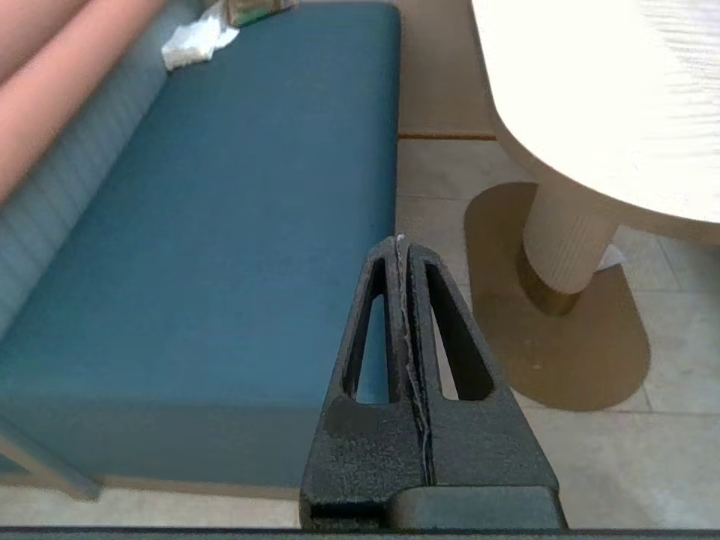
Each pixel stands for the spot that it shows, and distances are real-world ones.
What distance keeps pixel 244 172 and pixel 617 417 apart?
894mm

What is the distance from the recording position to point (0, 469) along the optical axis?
0.882 metres

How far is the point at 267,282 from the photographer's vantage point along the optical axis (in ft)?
2.273

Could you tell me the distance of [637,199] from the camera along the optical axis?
353 mm

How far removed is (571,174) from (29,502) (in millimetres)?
1142

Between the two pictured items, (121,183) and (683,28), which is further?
(121,183)

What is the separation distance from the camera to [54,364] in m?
0.617

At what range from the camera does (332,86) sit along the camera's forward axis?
1.043m

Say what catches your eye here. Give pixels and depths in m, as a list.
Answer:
- blue bench seat [210, 226]: 0.776 m

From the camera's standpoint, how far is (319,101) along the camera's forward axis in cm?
100.9

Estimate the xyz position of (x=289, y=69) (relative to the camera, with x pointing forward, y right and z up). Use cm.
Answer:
(110.1, -15.7, 45.2)

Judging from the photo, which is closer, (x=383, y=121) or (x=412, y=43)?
(x=383, y=121)

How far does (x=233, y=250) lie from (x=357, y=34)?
0.739 metres

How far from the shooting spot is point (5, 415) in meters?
0.651

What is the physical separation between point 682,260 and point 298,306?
3.681 feet

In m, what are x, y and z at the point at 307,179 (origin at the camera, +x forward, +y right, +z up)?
(0.840, -0.090, 0.155)

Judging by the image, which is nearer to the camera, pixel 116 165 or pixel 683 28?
pixel 683 28

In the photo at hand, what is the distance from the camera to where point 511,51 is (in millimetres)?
506
